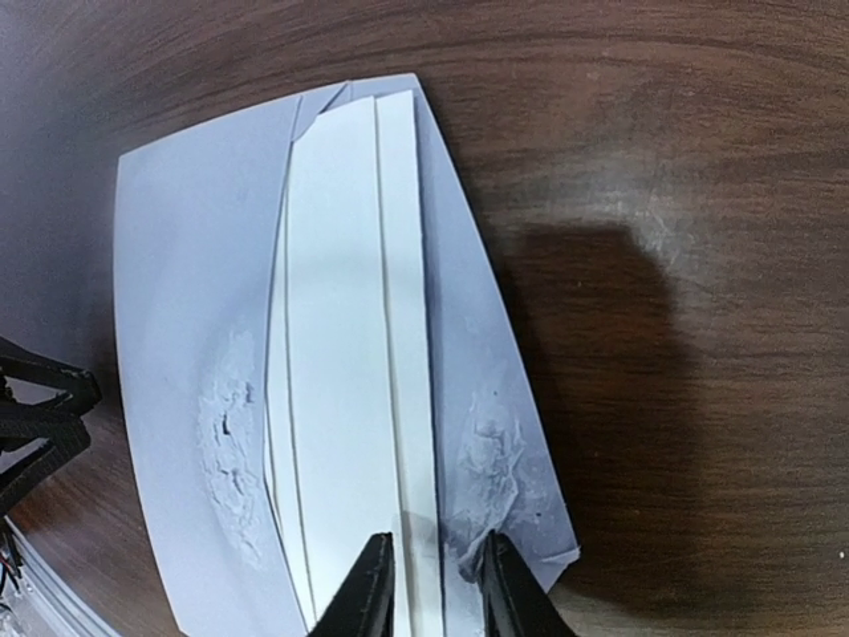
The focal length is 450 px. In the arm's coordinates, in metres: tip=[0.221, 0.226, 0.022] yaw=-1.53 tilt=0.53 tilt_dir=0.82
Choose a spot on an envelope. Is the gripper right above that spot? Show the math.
Envelope: pixel (202, 191)
Where the gripper would land: (452, 537)
Gap right in the picture: about -0.082 m
Gap up in the picture: about 0.094 m
Picture right, in the arm's axes = (cos(yaw), sin(yaw)) = (cos(-1.53), sin(-1.53)) = (0.041, -0.999)
Picture up, in the arm's axes = (-sin(yaw), cos(yaw)) = (0.999, 0.041)
Move = gap right * picture right + gap up * picture up = -0.082 * (0.041, -0.999) + 0.094 * (0.999, 0.041) = (0.091, 0.086) m
Goal = tip + move = (0.221, 0.226) + (0.091, 0.086) = (0.312, 0.312) m
Distance to move = sqrt(0.091^2 + 0.086^2) = 0.125 m
Lined up (within 0.02 m)? 0.125 >= 0.02, so no
